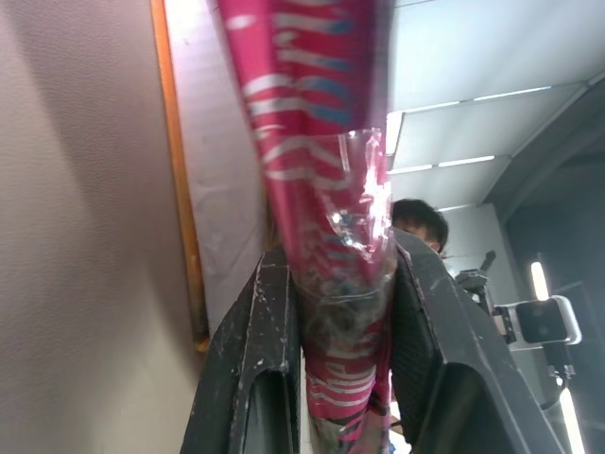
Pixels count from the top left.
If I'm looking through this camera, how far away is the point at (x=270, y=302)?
That's 6 centimeters.
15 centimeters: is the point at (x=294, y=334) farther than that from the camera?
No
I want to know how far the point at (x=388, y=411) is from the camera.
About 9 centimeters.
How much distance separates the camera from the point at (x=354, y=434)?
Somewhere near 9 centimeters.
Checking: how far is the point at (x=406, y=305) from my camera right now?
The camera is 7 centimeters from the point at (x=406, y=305).
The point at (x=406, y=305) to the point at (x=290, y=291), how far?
They're about 2 centimeters apart.
